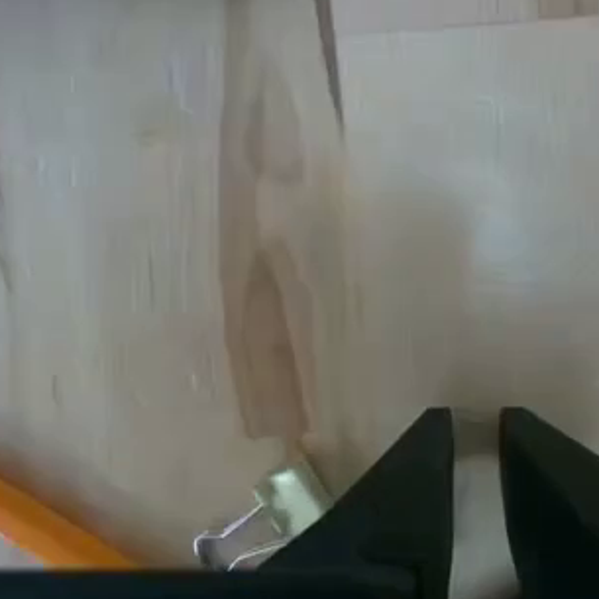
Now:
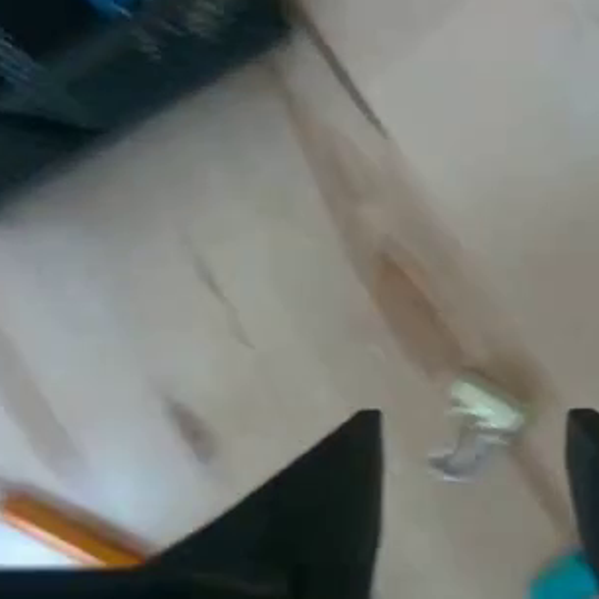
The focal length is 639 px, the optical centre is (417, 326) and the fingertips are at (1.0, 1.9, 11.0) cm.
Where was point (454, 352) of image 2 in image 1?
[298, 417]
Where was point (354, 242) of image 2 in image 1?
[233, 228]
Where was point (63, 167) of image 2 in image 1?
out of view
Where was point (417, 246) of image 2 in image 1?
[311, 271]
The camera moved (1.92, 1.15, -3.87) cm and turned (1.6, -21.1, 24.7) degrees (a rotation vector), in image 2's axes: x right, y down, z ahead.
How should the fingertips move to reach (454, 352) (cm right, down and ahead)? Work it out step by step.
In image 1: (298, 417)
Lens distortion: small
With the camera's turn undone = (298, 417) rotated by (-1.6, 21.1, -24.7) degrees = (583, 427)
Shift in x = 583 − 454 = 129 px
Pixels from centre = 583 − 417 = 166 px
Depth = (focal length × move right − pixels from centre × move ahead) ÷ shift = (639 × 1.92 − 166 × (-3.87)) ÷ 129 = (1226.88 − (-642.42)) ÷ 129 = 1869.3 ÷ 129 = 14.5 cm
Right of the camera = (x − centre x) × depth ÷ focal length = (454 − 417) × 14.5 ÷ 639 = 0.8 cm
Down from the camera = (y − centre y) × depth ÷ focal length = (352 − 326) × 14.5 ÷ 639 = 0.6 cm
From the fingertips = (right, down, depth) − fingertips = (0.8, 0.6, 14.5) − (1.0, 1.9, 11.0) = (-0.2, -1.3, 3.5) cm
Between the fingers? no
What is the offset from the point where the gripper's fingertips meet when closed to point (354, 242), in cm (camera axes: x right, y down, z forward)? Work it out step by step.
In image 1: (233, 228)
Lens distortion: small
With the camera's turn undone = (233, 228) rotated by (-1.6, 21.1, -24.7) degrees = (447, 283)
Shift in x = 447 − 354 = 93 px
Pixels from centre = 447 − 417 = 30 px
Depth = (focal length × move right − pixels from centre × move ahead) ÷ shift = (639 × 1.92 − 30 × (-3.87)) ÷ 93 = (1226.88 − (-116.1)) ÷ 93 = 1342.98 ÷ 93 = 14.4 cm
Right of the camera = (x − centre x) × depth ÷ focal length = (354 − 417) × 14.4 ÷ 639 = -1.4 cm
Down from the camera = (y − centre y) × depth ÷ focal length = (242 − 326) × 14.4 ÷ 639 = -1.9 cm
From the fingertips = (right, down, depth) − fingertips = (-1.4, -1.9, 14.4) − (1.0, 1.9, 11.0) = (-2.4, -3.8, 3.4) cm
Between the fingers? no
